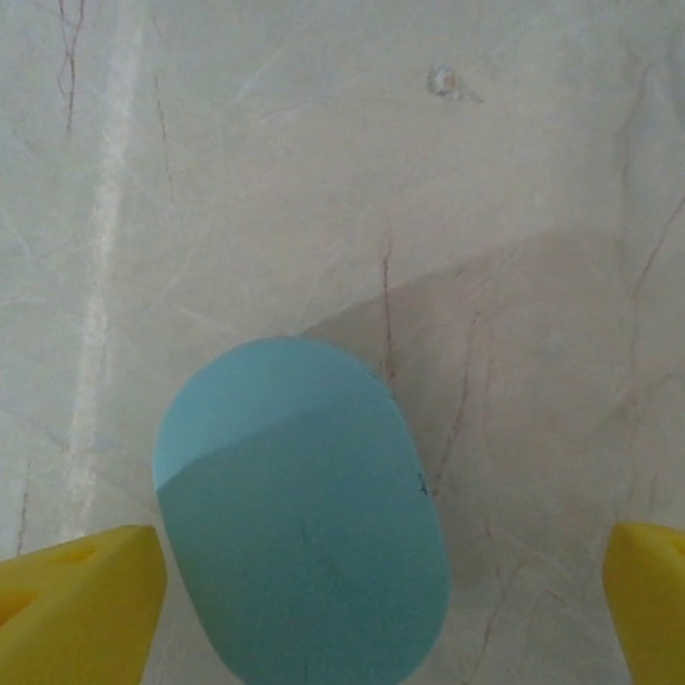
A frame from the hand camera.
Question: How should the jaws travel relative to themselves to get to the rounded teal charging case at (303, 528)?
Answer: Left 1.2 centimetres, up 0.9 centimetres and back 0.3 centimetres

